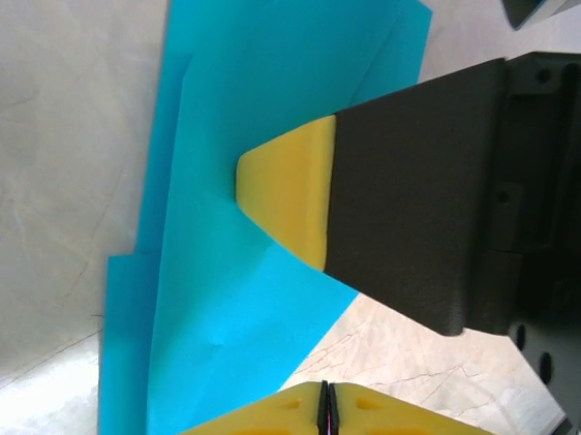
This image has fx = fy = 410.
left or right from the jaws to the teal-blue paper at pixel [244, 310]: left
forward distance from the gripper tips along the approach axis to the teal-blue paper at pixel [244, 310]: 4 cm
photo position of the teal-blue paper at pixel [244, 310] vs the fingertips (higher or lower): higher
